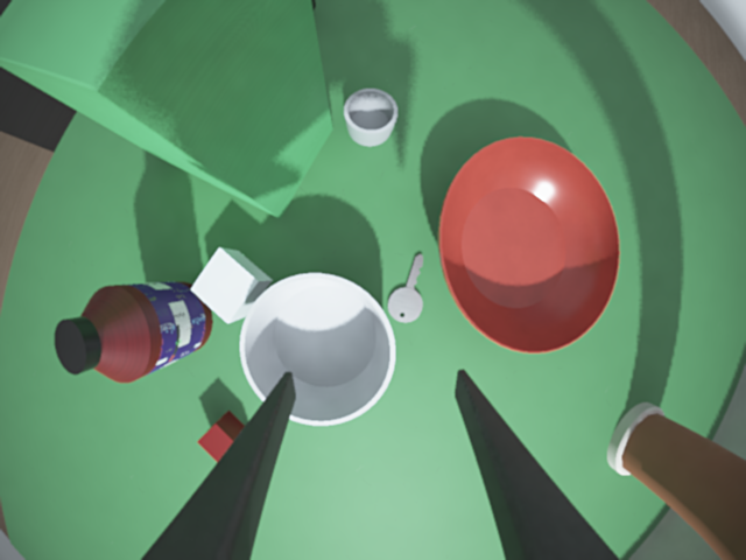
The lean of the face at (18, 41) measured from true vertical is 90°.
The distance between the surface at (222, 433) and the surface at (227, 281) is 123 millimetres.
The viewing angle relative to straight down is 3°.
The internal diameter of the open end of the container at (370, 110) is 35 millimetres.
